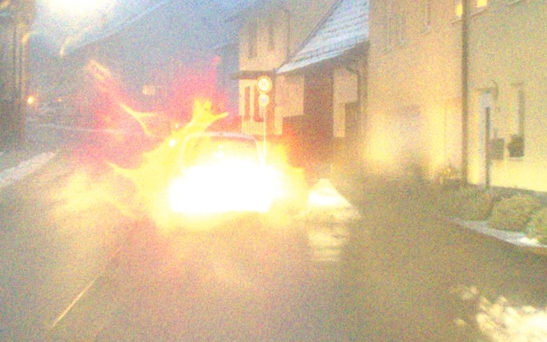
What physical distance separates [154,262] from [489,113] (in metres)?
10.4

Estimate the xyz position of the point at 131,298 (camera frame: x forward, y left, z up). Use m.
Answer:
(9.56, 1.26, -1.08)

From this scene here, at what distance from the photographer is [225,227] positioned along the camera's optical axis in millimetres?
15408

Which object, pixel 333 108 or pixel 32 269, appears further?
pixel 333 108

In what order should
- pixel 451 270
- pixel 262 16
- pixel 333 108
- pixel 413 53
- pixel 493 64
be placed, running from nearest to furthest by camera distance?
pixel 451 270 < pixel 493 64 < pixel 413 53 < pixel 333 108 < pixel 262 16

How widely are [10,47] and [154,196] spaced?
3531cm

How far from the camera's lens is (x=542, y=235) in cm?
1413

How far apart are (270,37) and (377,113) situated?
14.0m

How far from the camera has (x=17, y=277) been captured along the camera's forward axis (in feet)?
35.5

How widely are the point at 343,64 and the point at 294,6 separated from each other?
26.7 feet

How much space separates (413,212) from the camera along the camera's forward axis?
740 inches

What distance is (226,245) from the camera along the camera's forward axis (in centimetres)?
1545

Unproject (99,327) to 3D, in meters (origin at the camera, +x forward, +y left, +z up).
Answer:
(8.21, 1.33, -1.14)

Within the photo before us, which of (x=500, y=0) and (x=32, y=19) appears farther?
(x=32, y=19)

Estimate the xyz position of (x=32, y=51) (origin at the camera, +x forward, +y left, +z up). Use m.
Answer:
(49.18, 11.19, 5.27)

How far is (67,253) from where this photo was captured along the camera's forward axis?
508 inches

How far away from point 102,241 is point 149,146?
13.5m

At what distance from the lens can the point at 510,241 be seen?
46.8 ft

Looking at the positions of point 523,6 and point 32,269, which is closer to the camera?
point 32,269

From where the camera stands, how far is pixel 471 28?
21.2m

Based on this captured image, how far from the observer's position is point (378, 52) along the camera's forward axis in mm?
29373

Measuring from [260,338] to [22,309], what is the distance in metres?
2.25

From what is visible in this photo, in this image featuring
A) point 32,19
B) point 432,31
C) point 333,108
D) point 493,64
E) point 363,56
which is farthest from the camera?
point 32,19
